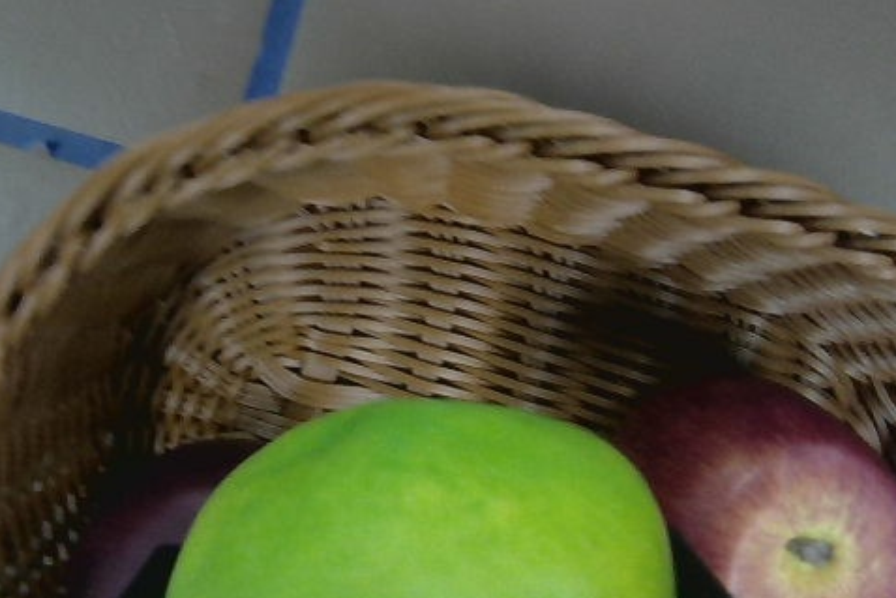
Is the basket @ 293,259 sitting left or right of the fingertips?
Answer: left
Where's the apple @ 784,503 relative to the claw, left or right?
Answer: right
Work out whether, in its camera frame, the gripper shifts up or down to point straight at the basket.
Answer: up
How far is the basket in front of your fingers, counting only the gripper's forward direction?
Answer: 0.107 meters
Along the approach vector, what's the offset from the TCP to the apple @ 784,503?
Answer: 0.061 meters
